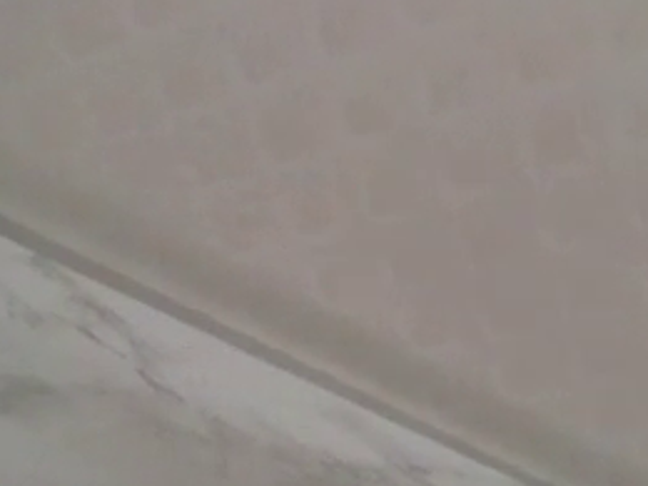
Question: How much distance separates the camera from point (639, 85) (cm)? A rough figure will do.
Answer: Estimated at 49 cm.

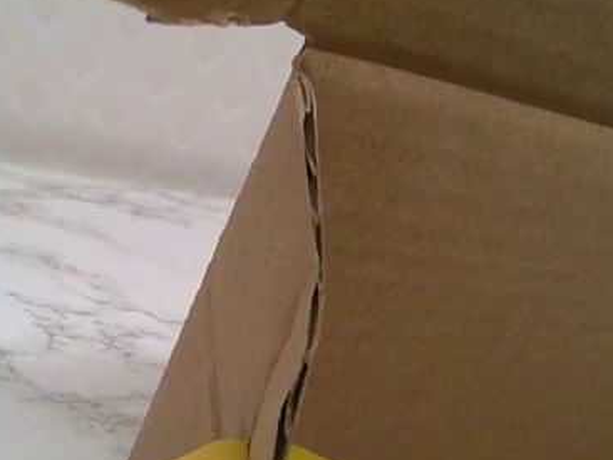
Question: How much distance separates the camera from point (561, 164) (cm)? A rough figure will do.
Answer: Estimated at 11 cm.

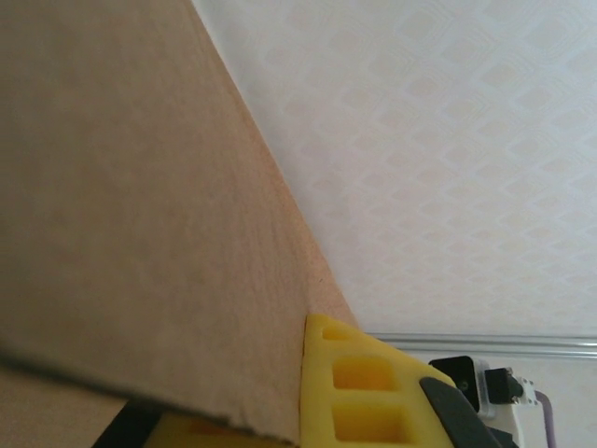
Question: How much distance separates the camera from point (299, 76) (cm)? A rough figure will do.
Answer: Estimated at 40 cm.

